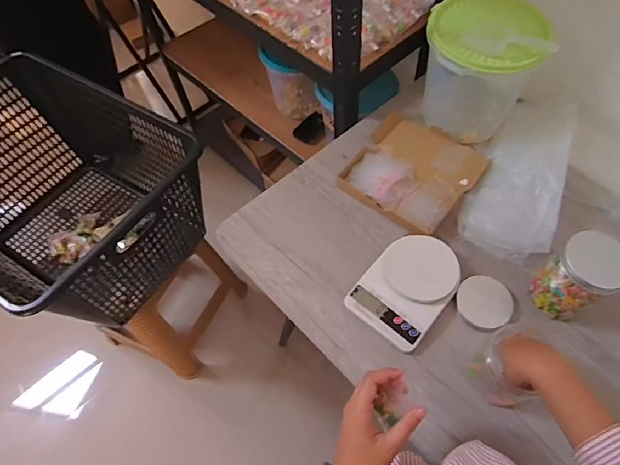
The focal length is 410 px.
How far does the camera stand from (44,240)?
1096 mm

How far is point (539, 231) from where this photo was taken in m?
0.655

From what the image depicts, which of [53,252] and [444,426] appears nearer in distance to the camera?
[444,426]

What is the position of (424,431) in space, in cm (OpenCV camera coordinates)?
(15.7, 27.2, 54.8)

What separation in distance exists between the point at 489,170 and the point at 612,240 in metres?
0.255

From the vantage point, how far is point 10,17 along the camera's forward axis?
1256 mm

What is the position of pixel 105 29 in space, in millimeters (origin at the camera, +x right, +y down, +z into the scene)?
(-885, -884, 1859)

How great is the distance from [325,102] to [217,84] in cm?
51.8

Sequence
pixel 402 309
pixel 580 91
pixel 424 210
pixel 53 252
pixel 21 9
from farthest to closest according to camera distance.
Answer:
pixel 21 9 → pixel 53 252 → pixel 580 91 → pixel 424 210 → pixel 402 309

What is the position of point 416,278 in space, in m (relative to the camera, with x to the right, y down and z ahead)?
(0.170, 0.072, 0.635)

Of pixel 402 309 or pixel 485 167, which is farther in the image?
pixel 485 167

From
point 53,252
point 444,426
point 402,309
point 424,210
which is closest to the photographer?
point 444,426

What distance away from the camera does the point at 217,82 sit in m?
1.403

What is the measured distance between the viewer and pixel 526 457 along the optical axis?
1.716 feet

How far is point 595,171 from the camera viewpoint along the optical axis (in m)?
0.728

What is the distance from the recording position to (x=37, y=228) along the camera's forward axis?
3.719ft

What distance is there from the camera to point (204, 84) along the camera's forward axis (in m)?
1.428

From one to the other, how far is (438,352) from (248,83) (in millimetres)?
1069

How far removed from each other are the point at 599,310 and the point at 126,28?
2.359 metres

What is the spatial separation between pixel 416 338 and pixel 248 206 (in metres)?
0.383

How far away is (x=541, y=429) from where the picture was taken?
0.533 metres

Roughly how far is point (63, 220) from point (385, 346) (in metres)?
0.942

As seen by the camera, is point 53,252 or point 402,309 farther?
point 53,252
